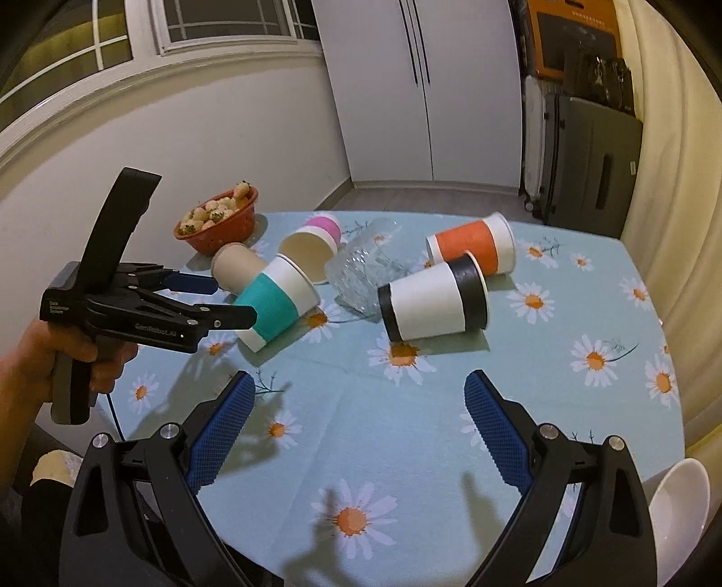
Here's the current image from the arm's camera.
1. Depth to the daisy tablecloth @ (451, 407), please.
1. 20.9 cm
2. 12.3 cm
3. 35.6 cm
1. 20.9 cm
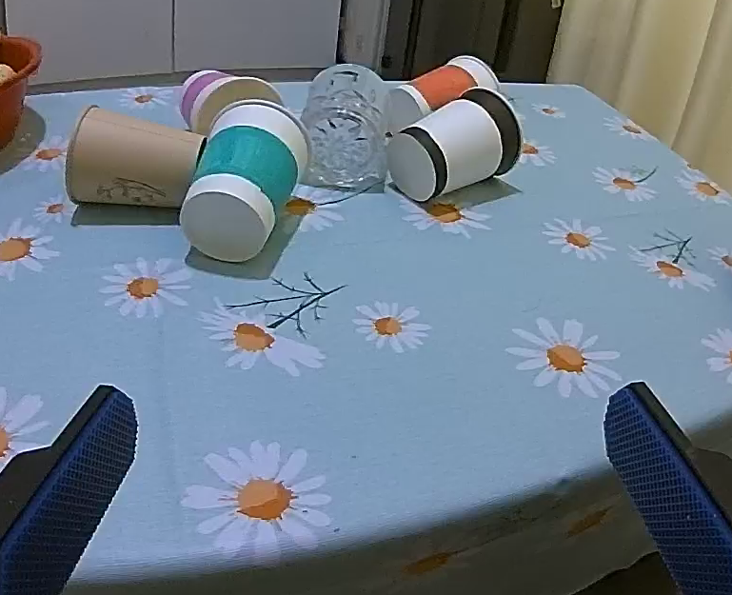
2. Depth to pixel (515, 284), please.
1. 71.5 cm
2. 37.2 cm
2. 37.2 cm
